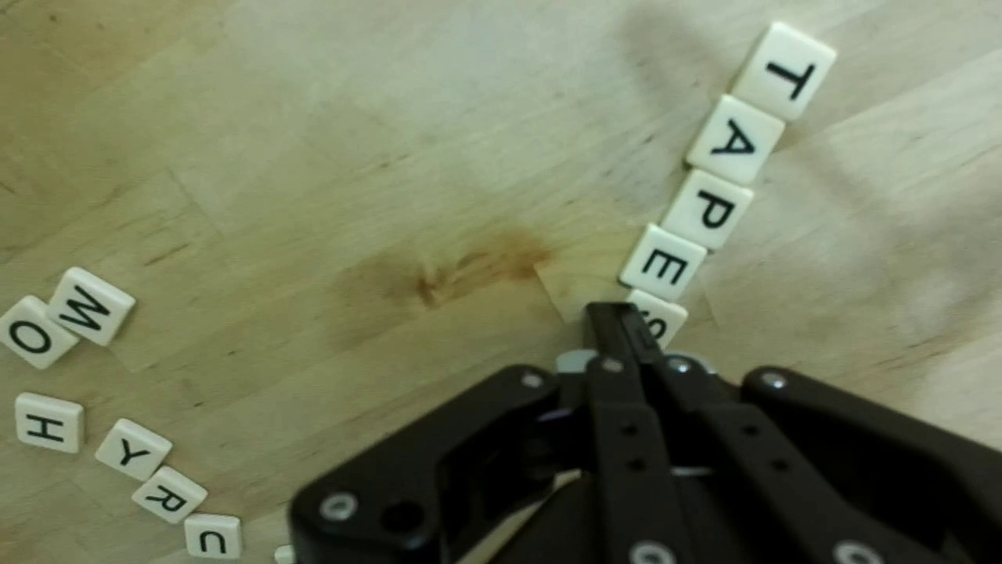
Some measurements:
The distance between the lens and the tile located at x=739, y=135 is 14.9 centimeters.
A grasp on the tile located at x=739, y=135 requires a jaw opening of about 1.9 centimeters.
